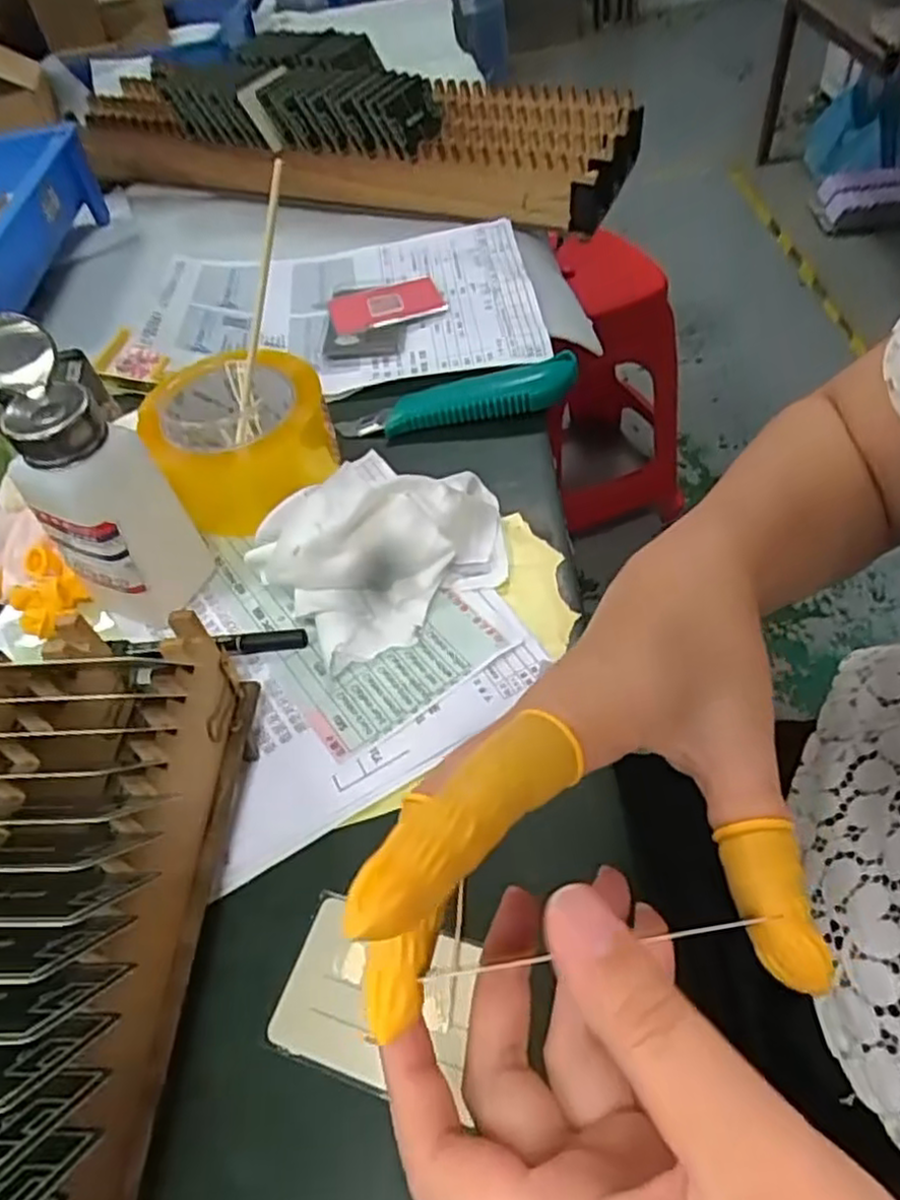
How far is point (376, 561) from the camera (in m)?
0.349
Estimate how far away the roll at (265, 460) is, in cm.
44.6
